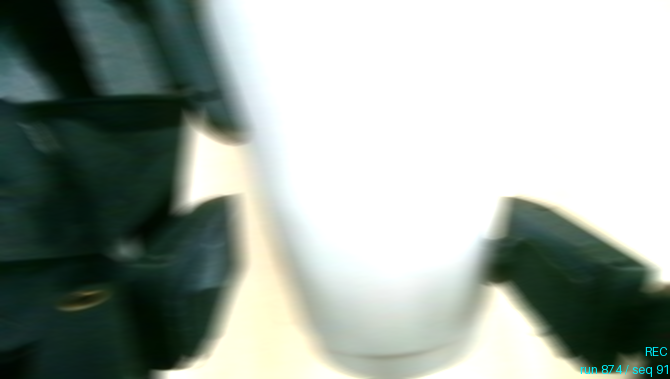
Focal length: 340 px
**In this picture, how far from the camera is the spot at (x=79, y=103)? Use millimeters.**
Approx. 409mm

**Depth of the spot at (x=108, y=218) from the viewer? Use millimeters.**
Approx. 264mm

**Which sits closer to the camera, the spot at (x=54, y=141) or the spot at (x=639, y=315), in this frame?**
The spot at (x=639, y=315)

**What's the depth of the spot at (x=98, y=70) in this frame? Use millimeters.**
Approx. 988mm

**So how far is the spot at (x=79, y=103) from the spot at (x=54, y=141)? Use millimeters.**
Approx. 127mm

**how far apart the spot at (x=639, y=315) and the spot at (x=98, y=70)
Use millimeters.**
Approx. 1241mm

